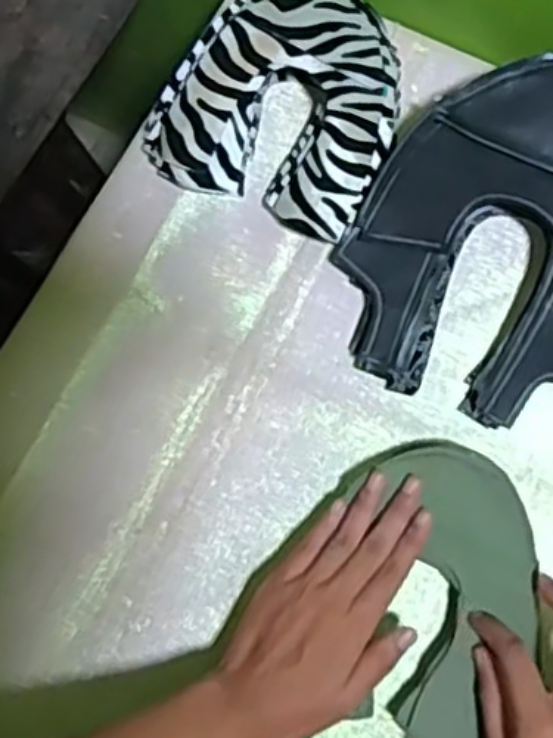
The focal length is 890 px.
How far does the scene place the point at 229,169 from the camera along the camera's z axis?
2.029 ft

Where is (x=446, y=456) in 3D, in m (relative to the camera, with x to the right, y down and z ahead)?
(0.108, 0.053, 0.577)

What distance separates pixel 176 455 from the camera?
645mm

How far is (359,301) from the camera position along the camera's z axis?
0.64m

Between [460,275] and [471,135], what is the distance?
0.11 m

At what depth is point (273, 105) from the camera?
2.172 ft

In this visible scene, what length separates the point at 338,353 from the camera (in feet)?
2.09

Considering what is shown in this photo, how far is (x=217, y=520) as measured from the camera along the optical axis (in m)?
0.63

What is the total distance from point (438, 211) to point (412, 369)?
11.2 centimetres

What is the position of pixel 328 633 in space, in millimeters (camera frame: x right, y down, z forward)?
(32, 147, 553)

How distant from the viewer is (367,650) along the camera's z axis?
0.56m

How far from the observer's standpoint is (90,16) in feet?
2.30

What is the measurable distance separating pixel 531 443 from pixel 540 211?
0.16 m

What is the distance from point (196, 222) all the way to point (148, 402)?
13.1cm

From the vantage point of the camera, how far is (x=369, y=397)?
2.063 feet

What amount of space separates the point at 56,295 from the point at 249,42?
229 millimetres

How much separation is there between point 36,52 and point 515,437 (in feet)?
1.56

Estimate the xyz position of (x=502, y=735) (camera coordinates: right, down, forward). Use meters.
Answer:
(0.128, 0.199, 0.539)
